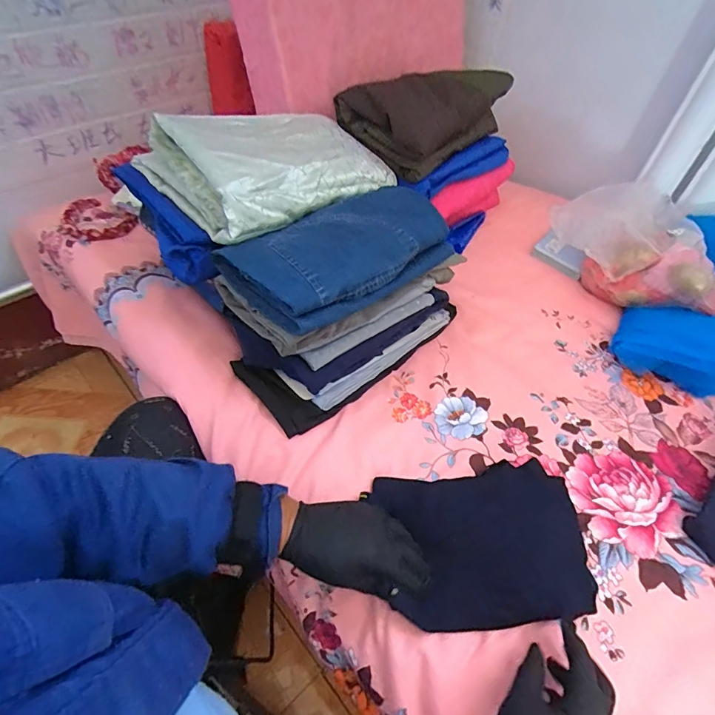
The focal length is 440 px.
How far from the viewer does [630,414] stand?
58.4cm

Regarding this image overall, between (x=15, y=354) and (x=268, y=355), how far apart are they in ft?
2.688

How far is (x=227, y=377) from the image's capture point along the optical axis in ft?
1.847

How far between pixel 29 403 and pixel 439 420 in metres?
1.008

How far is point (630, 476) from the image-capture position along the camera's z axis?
1.683 feet

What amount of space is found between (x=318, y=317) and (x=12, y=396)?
95.6 cm

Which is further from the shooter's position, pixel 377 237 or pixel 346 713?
pixel 346 713

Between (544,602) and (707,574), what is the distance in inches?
7.42

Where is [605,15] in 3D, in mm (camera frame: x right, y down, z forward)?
(508, -701, 894)

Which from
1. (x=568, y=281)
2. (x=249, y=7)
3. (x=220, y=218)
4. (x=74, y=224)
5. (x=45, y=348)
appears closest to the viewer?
(x=220, y=218)

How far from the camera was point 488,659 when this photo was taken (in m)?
0.402

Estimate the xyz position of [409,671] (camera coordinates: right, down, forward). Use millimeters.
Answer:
(48, 288, 399)

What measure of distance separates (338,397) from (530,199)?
2.287 feet

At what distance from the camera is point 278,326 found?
1.600 feet

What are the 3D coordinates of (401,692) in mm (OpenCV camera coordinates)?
(40, 304, 395)

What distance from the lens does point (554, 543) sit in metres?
0.440

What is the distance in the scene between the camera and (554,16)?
929mm

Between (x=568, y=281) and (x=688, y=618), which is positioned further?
(x=568, y=281)

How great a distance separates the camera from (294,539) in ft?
1.295

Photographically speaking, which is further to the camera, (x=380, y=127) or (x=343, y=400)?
(x=380, y=127)

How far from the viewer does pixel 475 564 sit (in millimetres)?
437

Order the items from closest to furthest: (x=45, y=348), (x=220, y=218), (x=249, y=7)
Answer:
1. (x=220, y=218)
2. (x=249, y=7)
3. (x=45, y=348)

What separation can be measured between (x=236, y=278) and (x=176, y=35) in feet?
2.174
